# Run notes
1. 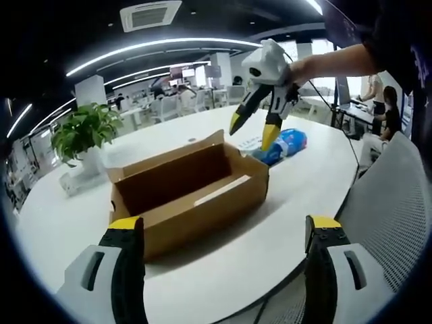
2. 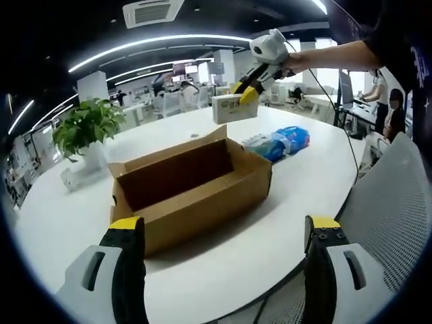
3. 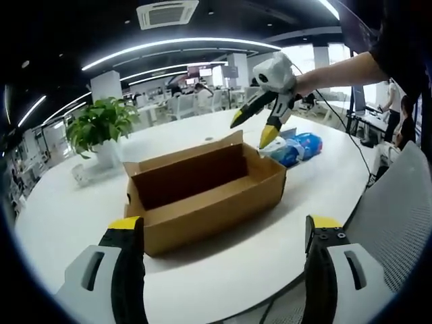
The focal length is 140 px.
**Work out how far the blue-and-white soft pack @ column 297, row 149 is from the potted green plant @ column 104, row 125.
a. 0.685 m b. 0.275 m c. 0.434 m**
a.

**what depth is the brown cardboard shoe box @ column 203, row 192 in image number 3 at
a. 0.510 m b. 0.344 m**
b.

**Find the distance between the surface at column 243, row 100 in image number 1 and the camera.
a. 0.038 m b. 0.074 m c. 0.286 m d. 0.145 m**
c.

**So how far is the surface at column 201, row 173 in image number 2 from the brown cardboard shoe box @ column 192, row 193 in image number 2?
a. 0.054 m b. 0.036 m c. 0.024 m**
a.

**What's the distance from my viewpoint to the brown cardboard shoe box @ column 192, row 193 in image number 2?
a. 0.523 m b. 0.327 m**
b.

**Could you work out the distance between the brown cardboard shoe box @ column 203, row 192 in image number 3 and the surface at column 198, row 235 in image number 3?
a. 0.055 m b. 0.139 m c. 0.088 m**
b.

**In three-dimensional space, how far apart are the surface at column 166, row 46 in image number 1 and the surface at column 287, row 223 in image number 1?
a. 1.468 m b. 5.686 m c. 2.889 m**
b.

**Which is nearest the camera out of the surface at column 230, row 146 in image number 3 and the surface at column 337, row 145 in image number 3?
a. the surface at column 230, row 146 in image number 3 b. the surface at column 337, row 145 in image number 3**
a.

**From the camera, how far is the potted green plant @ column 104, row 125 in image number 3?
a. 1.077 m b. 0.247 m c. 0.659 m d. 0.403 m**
d.

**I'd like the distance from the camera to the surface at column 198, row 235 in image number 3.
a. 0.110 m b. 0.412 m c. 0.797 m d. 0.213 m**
d.

